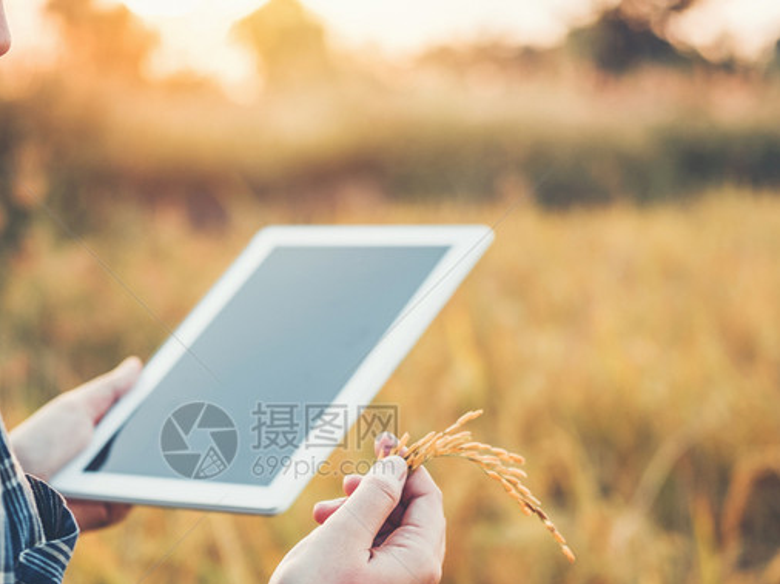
For a two-finger grasp, how wide is the rice grain ear @ (480,456) (inches)? Roughly is fine.
Answer: 1 inch or so.
How far into the scene is the rice grain ear @ (480,456), counting from the camera (inches)? Roughly is fine.
Answer: Somewhere near 30 inches.
